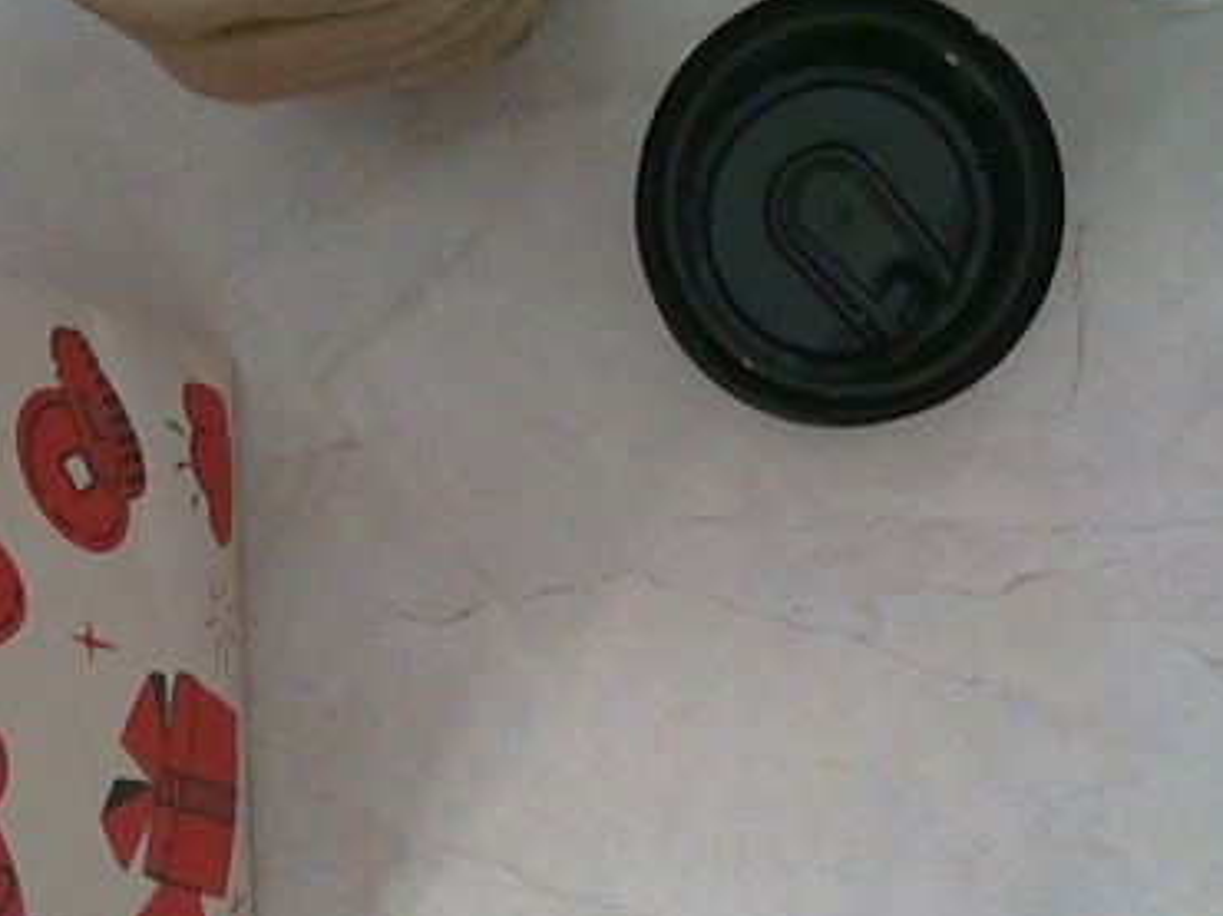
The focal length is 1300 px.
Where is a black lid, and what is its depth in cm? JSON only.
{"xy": [847, 166], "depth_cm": 28.8}
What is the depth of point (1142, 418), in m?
0.30
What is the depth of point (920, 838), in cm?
31.2
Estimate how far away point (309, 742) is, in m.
0.34
